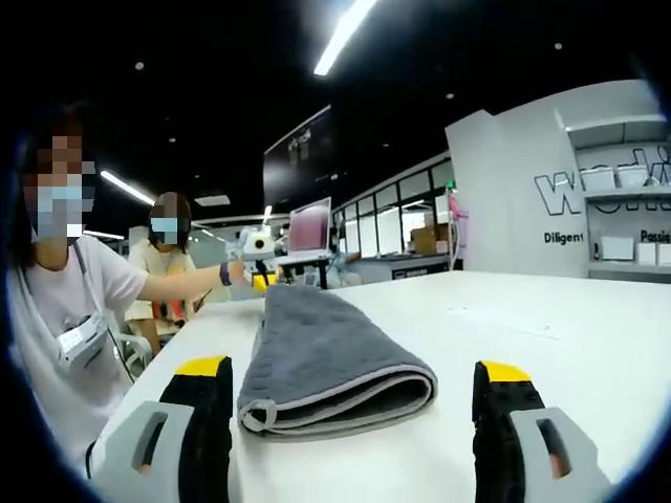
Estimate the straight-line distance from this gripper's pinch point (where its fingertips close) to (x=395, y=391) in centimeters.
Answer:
8.4

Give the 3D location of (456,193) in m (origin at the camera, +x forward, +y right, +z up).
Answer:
(2.510, 1.392, 0.870)

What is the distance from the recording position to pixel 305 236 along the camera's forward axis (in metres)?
1.00

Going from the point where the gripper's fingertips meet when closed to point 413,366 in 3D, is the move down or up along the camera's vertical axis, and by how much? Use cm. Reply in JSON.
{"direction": "down", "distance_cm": 2.6}

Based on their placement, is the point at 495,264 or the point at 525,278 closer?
the point at 525,278

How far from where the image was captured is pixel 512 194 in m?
1.91

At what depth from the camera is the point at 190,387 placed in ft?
0.22

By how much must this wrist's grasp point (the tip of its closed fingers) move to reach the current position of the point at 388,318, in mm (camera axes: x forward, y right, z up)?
(329, 76, -64)

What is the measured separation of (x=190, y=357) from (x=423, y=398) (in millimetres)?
330

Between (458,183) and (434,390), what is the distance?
288.2cm

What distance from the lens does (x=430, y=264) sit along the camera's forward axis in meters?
2.51

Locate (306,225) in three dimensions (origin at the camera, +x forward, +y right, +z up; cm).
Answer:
(100.6, -18.6, 16.4)

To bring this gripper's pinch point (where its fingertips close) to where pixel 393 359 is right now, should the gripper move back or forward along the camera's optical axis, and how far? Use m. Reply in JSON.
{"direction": "forward", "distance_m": 0.033}

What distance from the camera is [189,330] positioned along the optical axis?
387mm

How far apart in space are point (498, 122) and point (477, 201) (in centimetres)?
110.1

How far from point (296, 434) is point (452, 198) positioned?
2.84 meters

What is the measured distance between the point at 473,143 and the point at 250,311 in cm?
293.8

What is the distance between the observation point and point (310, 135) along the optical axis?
0.85 m

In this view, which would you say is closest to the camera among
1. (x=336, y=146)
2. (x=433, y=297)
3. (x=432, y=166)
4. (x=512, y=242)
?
(x=433, y=297)

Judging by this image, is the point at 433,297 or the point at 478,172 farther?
the point at 478,172

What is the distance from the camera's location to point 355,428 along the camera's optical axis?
0.489 feet

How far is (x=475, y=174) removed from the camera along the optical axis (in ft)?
7.34

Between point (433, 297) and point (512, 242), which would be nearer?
point (433, 297)

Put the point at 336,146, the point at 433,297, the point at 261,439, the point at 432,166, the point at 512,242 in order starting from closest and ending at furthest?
the point at 261,439, the point at 433,297, the point at 336,146, the point at 512,242, the point at 432,166

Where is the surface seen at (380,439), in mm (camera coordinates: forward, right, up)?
(132, 26, -140)

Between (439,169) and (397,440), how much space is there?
4.06 m

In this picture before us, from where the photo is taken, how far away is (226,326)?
432mm
